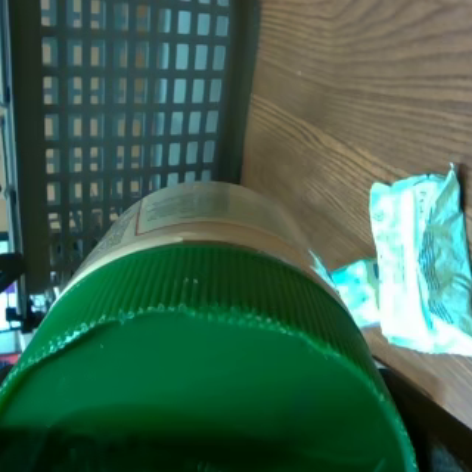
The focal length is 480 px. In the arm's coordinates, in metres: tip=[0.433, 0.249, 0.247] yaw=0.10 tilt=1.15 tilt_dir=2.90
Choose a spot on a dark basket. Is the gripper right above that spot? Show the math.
Dark basket: at (126, 28)
Where the gripper would land: right of the image
Gap right in the image ≈ -0.391 m
Gap up in the image ≈ 0.174 m
Image right, in the arm's axes = (cos(yaw), sin(yaw)) = (cos(0.10), sin(0.10)) = (0.995, 0.100)
Image up, in the arm's axes = (-sin(yaw), cos(yaw)) = (-0.100, 0.995)
Move = gap right × image right + gap up × image up = -0.391 × (0.995, 0.100) + 0.174 × (-0.100, 0.995) = (-0.406, 0.134) m
New position = tip + move = (0.433, 0.249) + (-0.406, 0.134) = (0.027, 0.383) m
Length of the move = √((-0.406)² + 0.134²) = 0.428 m
Lined up (within 0.02 m)? 0.428 ≥ 0.02, so no
